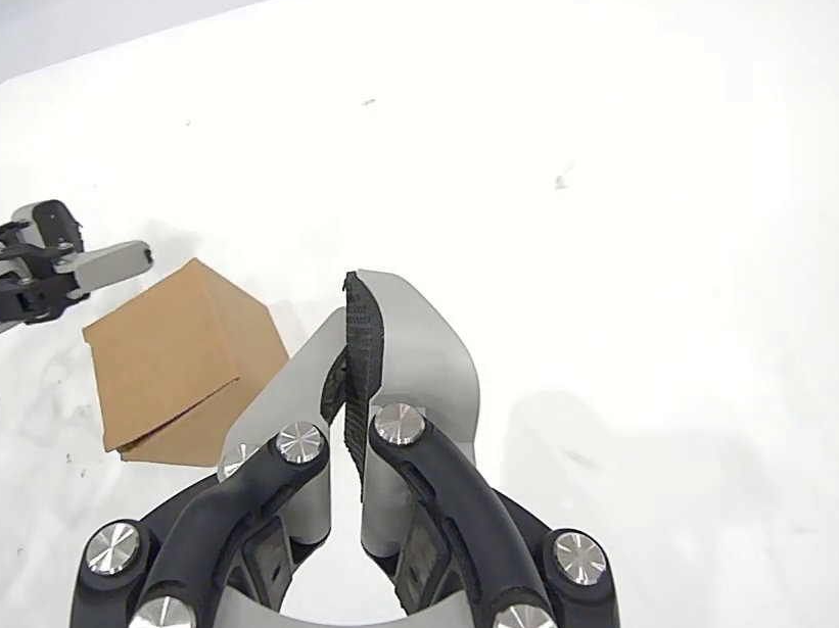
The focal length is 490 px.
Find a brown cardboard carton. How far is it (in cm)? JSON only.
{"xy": [182, 357], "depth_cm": 26.7}
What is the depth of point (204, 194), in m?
0.409
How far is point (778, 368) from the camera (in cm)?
22.2
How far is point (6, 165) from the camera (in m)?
0.540
